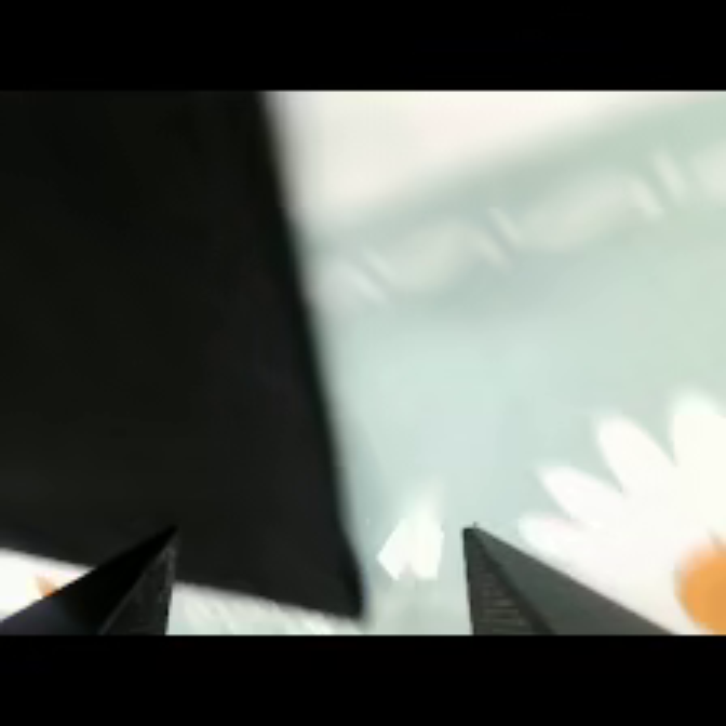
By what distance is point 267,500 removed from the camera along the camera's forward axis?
279 mm

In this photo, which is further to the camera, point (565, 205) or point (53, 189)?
point (53, 189)

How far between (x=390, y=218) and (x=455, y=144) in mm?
26

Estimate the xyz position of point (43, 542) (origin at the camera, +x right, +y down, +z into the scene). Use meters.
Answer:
(-0.135, 0.070, 0.370)

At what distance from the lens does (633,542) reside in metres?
0.215

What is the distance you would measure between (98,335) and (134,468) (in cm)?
6.2

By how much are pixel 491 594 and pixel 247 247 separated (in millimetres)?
120

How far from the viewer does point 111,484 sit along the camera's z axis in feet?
1.049

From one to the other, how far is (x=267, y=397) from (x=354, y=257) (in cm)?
6.5

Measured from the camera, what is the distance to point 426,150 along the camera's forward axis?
0.181 meters

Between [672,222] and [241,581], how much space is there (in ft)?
0.720

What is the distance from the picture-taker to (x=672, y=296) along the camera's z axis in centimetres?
17.1

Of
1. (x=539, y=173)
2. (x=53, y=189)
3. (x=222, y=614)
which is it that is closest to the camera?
(x=539, y=173)

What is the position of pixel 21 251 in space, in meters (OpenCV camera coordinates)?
(-0.106, -0.055, 0.267)

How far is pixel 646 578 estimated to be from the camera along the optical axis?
0.720 ft

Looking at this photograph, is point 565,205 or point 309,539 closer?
point 565,205

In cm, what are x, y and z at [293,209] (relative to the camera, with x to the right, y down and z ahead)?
(-0.6, -5.4, 20.7)

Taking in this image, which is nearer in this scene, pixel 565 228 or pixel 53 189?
pixel 565 228

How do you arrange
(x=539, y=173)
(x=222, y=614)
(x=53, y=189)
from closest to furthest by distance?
(x=539, y=173) → (x=53, y=189) → (x=222, y=614)

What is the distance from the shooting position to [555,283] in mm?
183

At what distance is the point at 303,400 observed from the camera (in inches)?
9.61

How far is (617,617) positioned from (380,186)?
0.382 ft

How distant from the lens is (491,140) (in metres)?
0.173
